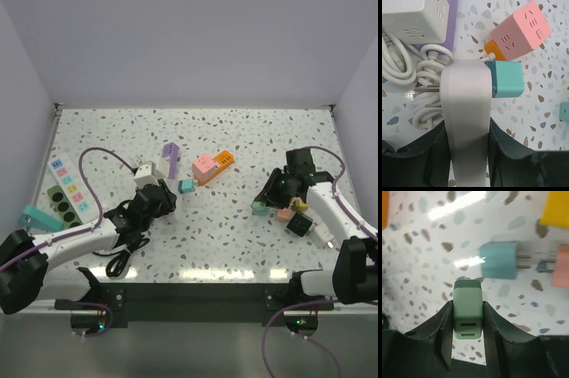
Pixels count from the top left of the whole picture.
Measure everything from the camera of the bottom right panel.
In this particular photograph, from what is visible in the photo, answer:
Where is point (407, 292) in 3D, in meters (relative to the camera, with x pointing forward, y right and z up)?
(0.331, -0.149, -0.018)

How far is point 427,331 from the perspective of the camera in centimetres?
7.8

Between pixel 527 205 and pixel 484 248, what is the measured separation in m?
0.063

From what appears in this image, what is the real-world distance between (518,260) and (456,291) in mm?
101

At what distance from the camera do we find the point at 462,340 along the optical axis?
1.102ft

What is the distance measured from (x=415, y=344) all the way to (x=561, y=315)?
0.215 metres

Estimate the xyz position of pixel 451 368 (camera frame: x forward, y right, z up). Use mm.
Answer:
(417, -66, -234)

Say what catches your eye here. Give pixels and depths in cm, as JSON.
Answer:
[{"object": "blue plug", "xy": [498, 260], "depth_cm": 17.6}, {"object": "green adapter", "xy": [467, 307], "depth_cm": 12.3}]

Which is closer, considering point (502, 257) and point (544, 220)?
point (544, 220)

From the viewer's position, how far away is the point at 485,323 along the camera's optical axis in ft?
0.335

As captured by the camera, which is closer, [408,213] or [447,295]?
[408,213]

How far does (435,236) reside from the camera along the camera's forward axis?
0.228 meters

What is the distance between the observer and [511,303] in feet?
0.764

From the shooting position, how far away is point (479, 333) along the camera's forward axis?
129mm

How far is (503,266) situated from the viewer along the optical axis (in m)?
0.177

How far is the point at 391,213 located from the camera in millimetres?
240

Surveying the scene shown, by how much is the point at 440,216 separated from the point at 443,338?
7.27 inches

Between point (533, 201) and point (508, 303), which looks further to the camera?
point (508, 303)
